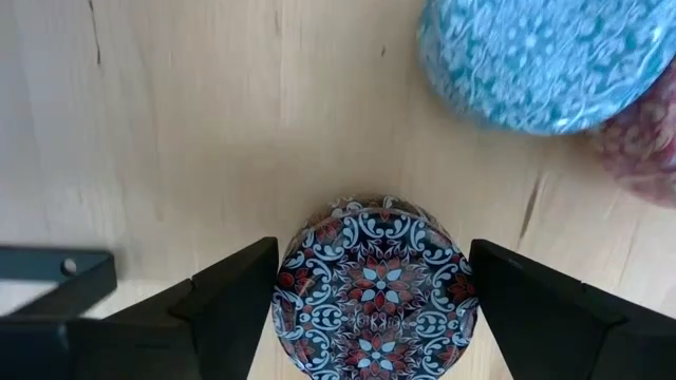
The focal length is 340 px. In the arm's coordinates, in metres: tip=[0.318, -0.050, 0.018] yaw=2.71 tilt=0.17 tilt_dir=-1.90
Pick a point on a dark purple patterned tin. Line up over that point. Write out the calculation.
Dark purple patterned tin: at (376, 285)
Where the gripper would land: (372, 253)
Offset right in the picture ≈ 0.000 m
Offset up in the picture ≈ -0.004 m
Picture right, in the arm's axes = (cos(yaw), sin(yaw)) = (cos(2.71), sin(2.71)) = (-0.908, 0.418)
Picture up, in the arm's axes = (-sin(yaw), cos(yaw)) = (-0.418, -0.908)
Move = offset right × picture right + offset up × picture up = 0.000 × (-0.908, 0.418) + (-0.004) × (-0.418, -0.908) = (0.002, 0.004) m
Target = tip + move = (0.318, -0.050) + (0.002, 0.004) = (0.320, -0.046) m
Distance to move = √(0.002² + 0.004²) = 0.004 m
Lined up already (within 0.02 m)? 0.004 < 0.02, so yes
